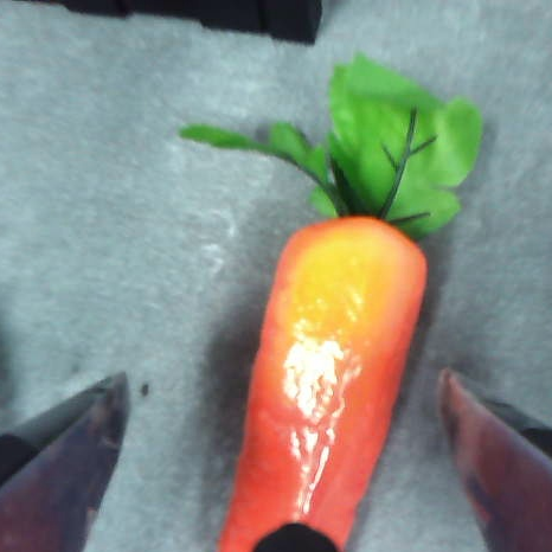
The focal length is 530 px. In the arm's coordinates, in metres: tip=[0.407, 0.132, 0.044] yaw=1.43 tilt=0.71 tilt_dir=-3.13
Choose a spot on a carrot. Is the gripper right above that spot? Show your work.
Carrot: at (329, 368)
Spot straight below the gripper: (286, 385)
Offset right in the picture ~ 0.012 m
Offset up in the picture ~ 0.003 m
Picture right, in the arm's axes = (cos(yaw), sin(yaw)) = (cos(1.43), sin(1.43)) = (0.140, 0.990)
Picture up, in the arm's axes = (-sin(yaw), cos(yaw)) = (-0.990, 0.140)
Move = offset right * picture right + offset up * picture up = 0.012 * (0.140, 0.990) + 0.003 * (-0.990, 0.140) = (-0.001, 0.012) m
Goal = tip + move = (0.407, 0.132) + (-0.001, 0.012) = (0.406, 0.144) m
Distance to move = sqrt((-0.001)**2 + 0.012**2) = 0.012 m
Lined up (within 0.02 m)? 0.012 < 0.02, so yes
